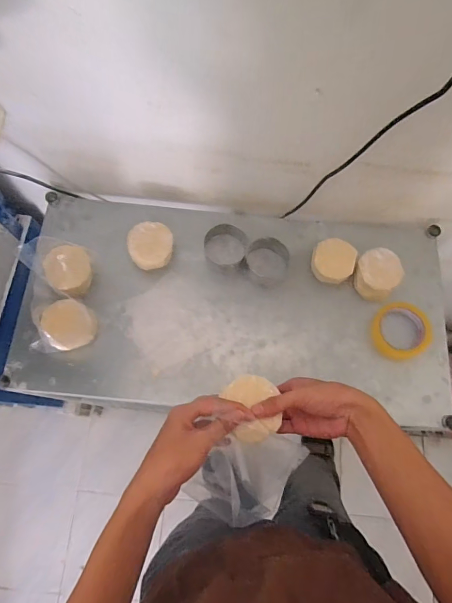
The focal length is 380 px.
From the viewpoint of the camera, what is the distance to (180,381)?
2.256 feet

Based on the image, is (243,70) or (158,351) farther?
(158,351)

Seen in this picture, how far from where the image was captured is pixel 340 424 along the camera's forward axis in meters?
0.469

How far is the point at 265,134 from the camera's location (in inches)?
24.12

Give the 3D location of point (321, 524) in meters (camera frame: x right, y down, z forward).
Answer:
(0.137, 0.318, 0.549)

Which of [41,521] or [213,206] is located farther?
[41,521]

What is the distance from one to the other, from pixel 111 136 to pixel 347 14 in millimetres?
400

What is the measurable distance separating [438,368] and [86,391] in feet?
2.071

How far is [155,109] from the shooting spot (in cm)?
56.5

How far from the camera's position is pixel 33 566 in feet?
4.287

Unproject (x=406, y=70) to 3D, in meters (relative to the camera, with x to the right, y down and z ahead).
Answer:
(0.218, -0.279, 0.465)

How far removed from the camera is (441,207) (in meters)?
0.731

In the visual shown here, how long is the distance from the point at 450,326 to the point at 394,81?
89.3cm

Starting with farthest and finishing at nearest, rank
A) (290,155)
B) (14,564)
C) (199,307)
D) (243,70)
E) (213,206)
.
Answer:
(14,564) → (213,206) → (199,307) → (290,155) → (243,70)

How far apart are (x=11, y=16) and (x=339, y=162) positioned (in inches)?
18.82

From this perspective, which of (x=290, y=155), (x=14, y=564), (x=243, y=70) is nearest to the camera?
(x=243, y=70)

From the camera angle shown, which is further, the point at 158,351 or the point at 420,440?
the point at 420,440

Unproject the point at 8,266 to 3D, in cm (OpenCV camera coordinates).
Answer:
(-45.0, -7.2, 79.5)

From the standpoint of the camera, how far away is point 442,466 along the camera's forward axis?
138.0 cm

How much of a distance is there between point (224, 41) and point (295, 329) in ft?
1.543

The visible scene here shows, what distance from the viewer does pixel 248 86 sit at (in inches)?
21.07

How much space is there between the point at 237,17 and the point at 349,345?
53.8cm

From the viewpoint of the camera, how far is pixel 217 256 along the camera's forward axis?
0.753 meters
